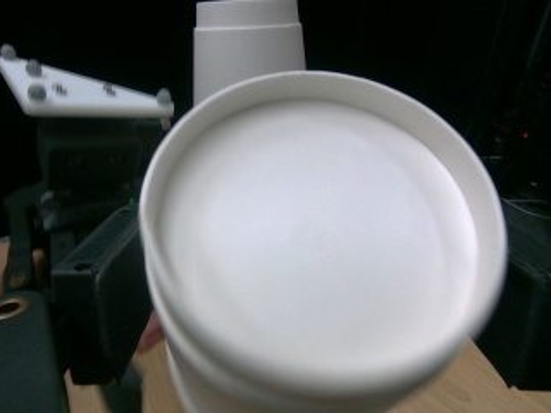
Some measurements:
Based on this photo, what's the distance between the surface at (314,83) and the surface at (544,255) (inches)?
Roughly 2.3 inches

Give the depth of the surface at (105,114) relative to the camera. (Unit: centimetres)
Roughly 15.4 centimetres

